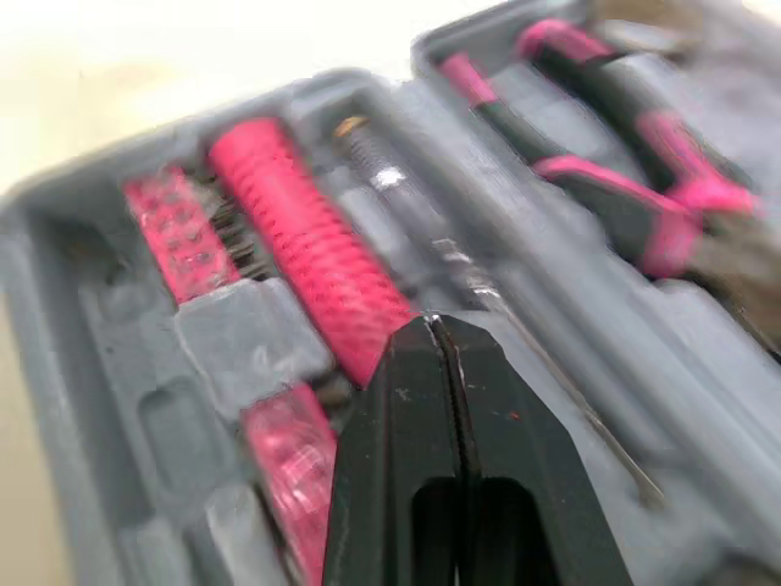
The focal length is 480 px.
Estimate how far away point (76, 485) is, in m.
0.096
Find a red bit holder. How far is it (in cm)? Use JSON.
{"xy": [354, 302], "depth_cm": 11.5}
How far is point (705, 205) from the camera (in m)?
0.127
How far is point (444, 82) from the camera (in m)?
0.156
